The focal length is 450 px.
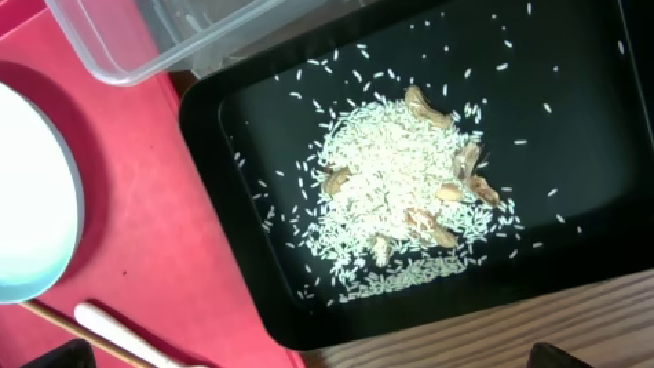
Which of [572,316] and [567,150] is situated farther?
[572,316]

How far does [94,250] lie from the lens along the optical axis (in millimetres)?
345

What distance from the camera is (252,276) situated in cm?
29.4

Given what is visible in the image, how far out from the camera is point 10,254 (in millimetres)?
355

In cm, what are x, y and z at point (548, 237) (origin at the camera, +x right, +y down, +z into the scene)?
(14.1, 3.4, 28.7)

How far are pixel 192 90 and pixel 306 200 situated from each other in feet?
0.34

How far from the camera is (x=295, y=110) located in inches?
11.63

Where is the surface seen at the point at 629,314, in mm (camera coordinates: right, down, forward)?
(195, 85, 291)

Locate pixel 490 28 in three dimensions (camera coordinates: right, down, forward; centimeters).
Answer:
(9.5, -9.0, 26.6)

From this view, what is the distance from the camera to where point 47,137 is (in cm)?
32.5

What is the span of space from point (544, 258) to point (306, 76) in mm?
192

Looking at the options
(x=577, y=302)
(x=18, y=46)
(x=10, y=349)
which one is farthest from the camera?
(x=10, y=349)

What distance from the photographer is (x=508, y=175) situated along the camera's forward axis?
0.927 ft

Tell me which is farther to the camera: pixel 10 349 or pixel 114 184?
pixel 10 349

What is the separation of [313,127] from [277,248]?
91mm

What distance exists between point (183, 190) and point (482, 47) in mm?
220

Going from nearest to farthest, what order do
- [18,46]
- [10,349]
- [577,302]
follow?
1. [577,302]
2. [18,46]
3. [10,349]

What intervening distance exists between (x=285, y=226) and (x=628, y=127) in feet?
0.72

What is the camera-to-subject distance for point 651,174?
10.64 inches

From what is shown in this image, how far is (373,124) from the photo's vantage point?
287 millimetres

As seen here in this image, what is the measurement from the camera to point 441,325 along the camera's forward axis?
1.027 feet

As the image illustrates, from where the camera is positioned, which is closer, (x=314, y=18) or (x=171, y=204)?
(x=314, y=18)

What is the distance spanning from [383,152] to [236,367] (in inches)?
8.10
